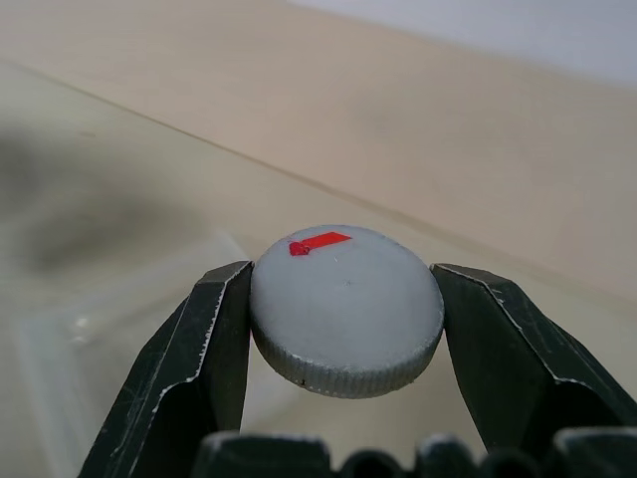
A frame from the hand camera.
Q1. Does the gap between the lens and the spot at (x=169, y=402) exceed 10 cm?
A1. No.

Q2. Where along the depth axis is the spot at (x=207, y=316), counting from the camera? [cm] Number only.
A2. 7

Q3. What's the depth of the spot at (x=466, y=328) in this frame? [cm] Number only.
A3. 8

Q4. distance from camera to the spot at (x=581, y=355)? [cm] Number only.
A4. 6

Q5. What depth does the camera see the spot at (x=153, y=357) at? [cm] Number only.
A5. 6

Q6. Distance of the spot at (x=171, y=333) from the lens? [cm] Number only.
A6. 7

